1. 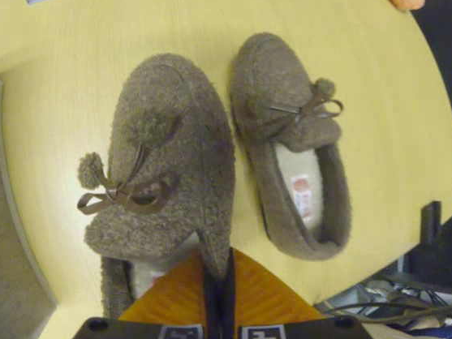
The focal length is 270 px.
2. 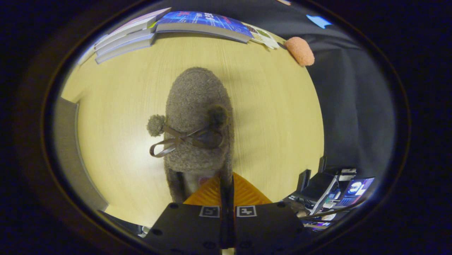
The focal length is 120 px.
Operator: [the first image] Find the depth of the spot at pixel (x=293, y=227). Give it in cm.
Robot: 20.6 centimeters
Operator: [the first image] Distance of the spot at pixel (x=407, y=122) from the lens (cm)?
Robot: 35.7 centimeters
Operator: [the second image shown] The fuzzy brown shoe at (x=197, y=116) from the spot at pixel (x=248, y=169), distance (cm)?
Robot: 16.8 centimeters
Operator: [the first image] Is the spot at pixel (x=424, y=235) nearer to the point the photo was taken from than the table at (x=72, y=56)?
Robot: no
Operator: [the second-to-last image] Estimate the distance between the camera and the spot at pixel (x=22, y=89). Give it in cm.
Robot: 18.8 centimeters
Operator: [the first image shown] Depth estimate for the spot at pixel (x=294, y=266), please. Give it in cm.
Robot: 27.4 centimeters
